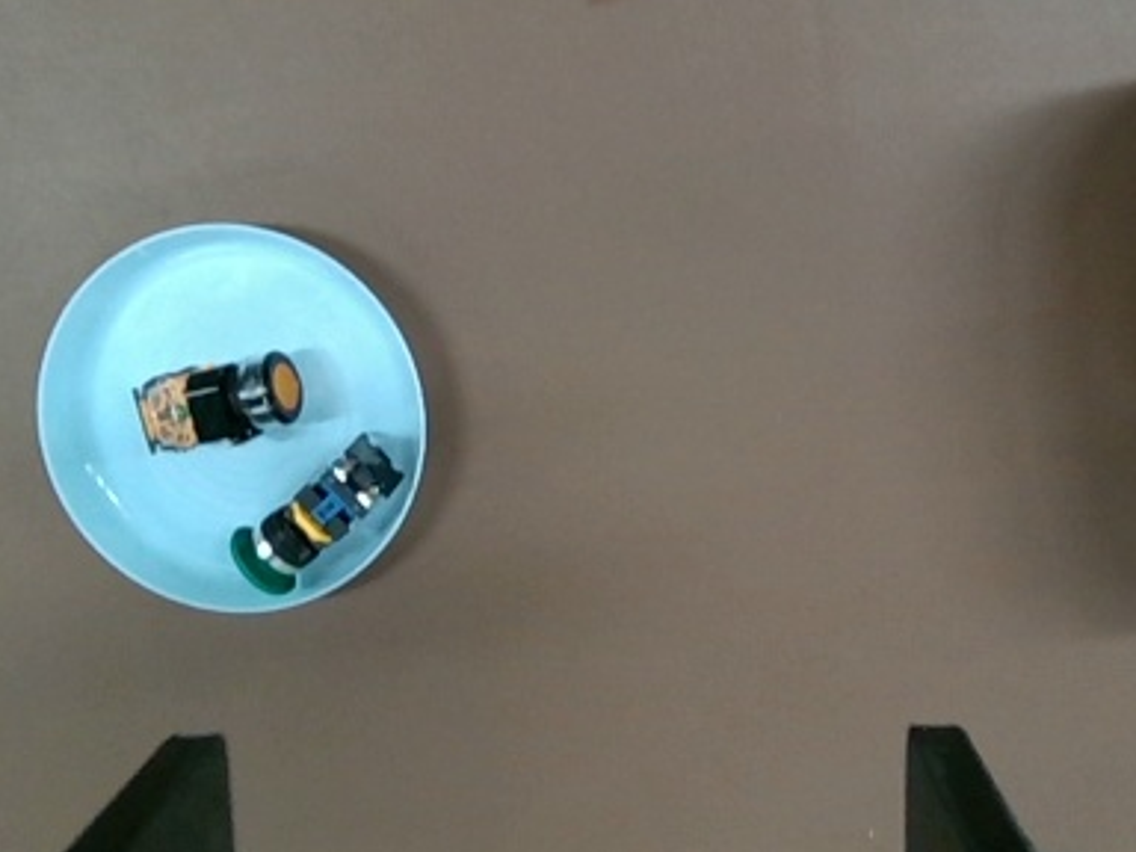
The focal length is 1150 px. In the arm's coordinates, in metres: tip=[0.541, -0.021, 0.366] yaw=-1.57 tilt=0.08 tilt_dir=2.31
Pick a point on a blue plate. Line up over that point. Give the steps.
Blue plate: at (202, 291)
Spot straight below the gripper: (673, 337)
Error right in the image ≈ -0.223 m
Error up in the image ≈ 0.025 m
Image right, in the arm's axes = (cos(yaw), sin(yaw)) = (cos(-1.57), sin(-1.57)) = (0.001, -1.000)
Image up, in the arm's axes = (-sin(yaw), cos(yaw)) = (1.000, 0.001)
Move = error right · image right + error up · image up = -0.223 · (0.001, -1.000) + 0.025 · (1.000, 0.001) = (0.025, 0.223) m
Target = tip + move = (0.541, -0.021) + (0.025, 0.223) = (0.566, 0.202) m
Distance to move = √(0.025² + 0.223²) = 0.224 m
Lined up to begin with (within 0.02 m)? 0.224 ≥ 0.02, so no
